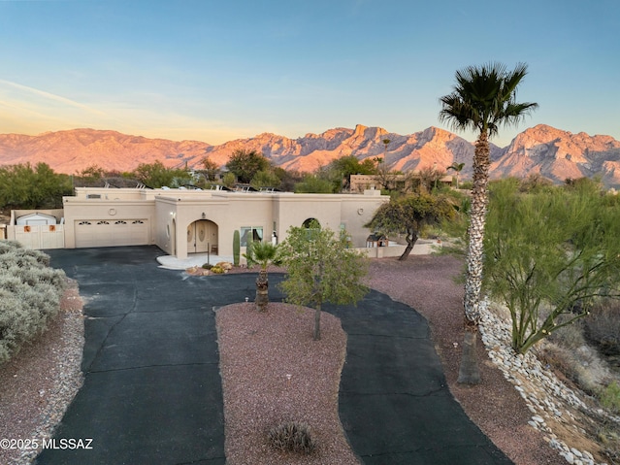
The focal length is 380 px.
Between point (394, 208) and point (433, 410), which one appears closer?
point (433, 410)

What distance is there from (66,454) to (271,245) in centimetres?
945

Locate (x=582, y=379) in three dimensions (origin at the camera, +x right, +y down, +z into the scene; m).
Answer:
(9.52, 5.12, 13.35)

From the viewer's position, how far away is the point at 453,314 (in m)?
15.3

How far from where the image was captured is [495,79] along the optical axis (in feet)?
30.2

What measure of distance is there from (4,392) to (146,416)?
3.19 metres

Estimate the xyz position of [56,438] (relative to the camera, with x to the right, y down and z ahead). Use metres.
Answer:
(-4.62, 3.75, 6.96)

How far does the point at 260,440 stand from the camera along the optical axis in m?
7.07

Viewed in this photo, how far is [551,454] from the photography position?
736cm

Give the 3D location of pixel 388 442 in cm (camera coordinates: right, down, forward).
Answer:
(152, 405, 737)

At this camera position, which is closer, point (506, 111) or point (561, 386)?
point (506, 111)

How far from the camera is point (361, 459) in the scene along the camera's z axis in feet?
22.4

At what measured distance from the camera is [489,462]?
698 centimetres

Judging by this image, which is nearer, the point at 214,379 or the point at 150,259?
the point at 214,379

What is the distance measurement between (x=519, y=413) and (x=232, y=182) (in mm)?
60531

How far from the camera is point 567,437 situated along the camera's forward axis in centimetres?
832

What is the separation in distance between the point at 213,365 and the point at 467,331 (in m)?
6.75

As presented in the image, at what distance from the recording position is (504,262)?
38.6ft

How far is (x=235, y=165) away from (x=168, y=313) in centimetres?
6582

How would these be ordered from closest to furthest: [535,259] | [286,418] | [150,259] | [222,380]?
1. [286,418]
2. [222,380]
3. [535,259]
4. [150,259]

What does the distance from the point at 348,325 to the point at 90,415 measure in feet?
26.8

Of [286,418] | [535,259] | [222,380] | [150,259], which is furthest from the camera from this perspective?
[150,259]

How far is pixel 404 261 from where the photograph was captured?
25.1 meters
